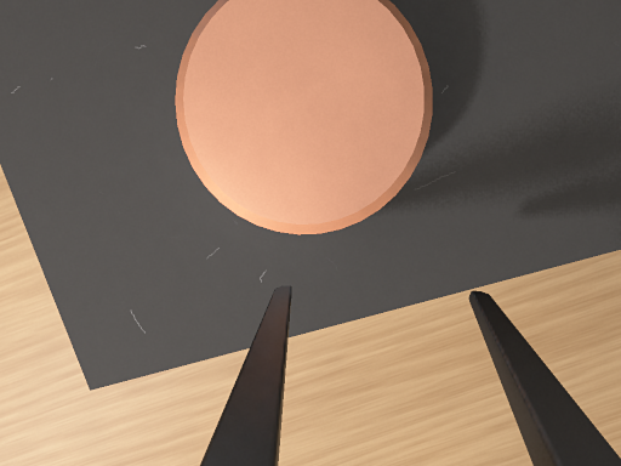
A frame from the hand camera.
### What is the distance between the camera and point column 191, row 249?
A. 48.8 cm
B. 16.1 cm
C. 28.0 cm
B. 16.1 cm

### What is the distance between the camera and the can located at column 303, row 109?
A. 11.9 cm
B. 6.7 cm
A. 11.9 cm

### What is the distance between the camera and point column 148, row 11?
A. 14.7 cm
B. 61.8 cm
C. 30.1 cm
A. 14.7 cm

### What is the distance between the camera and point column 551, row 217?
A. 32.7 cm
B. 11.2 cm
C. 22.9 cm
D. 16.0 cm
D. 16.0 cm

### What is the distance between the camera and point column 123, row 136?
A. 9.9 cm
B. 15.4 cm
B. 15.4 cm

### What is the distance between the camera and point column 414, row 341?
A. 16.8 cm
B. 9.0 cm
A. 16.8 cm

